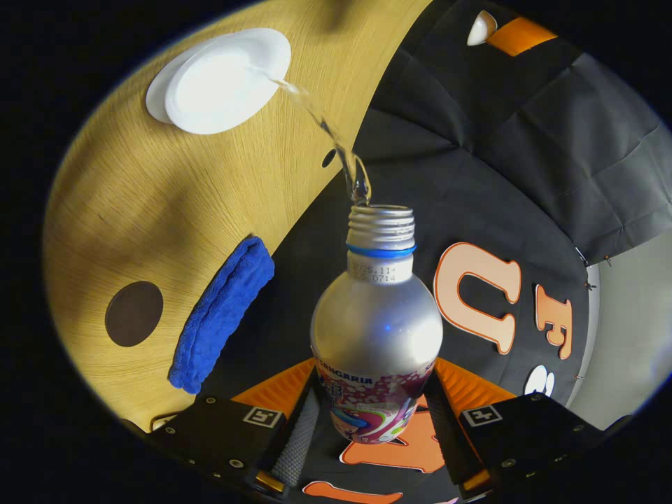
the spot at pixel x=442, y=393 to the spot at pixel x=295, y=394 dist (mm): 72
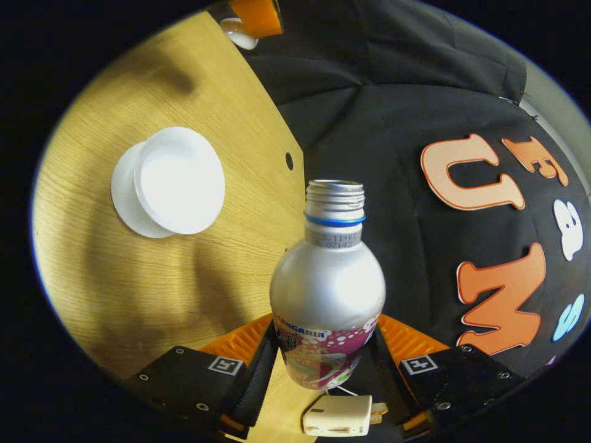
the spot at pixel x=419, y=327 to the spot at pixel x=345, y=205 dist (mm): 460
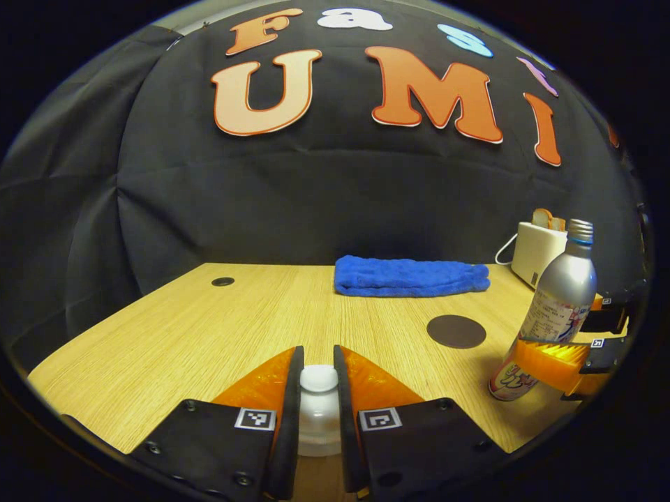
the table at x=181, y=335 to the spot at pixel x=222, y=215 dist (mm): 403
